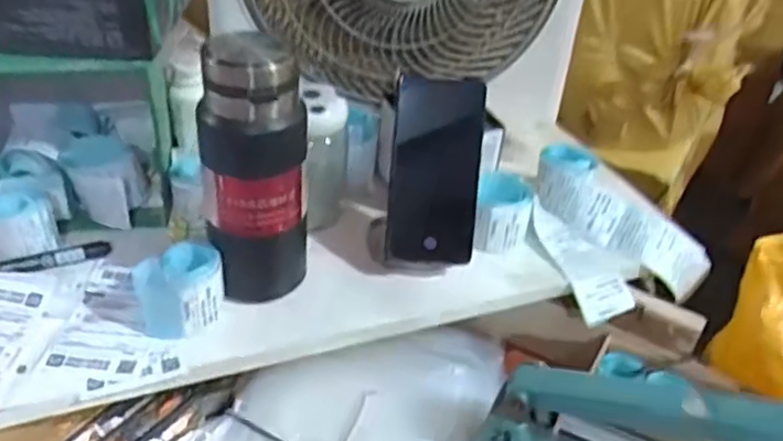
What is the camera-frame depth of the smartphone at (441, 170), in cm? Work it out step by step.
Opposite edges: (441, 80), (427, 262)
Real size across the view: about 15.9 cm
Apparent size = sqrt((441 - 427)^2 + (262 - 80)^2) = 183 px
Focal length: about 700 px
Depth = focal length * real size / apparent size = 700 * 15.9 / 183 = 60.8 cm
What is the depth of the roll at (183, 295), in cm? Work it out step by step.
Opposite edges: (178, 242), (177, 338)
Real size across the view: about 7.6 cm
Apparent size = sqrt((178 - 177)^2 + (338 - 242)^2) = 96 px
Depth = focal length * real size / apparent size = 700 * 7.6 / 96 = 55.4 cm
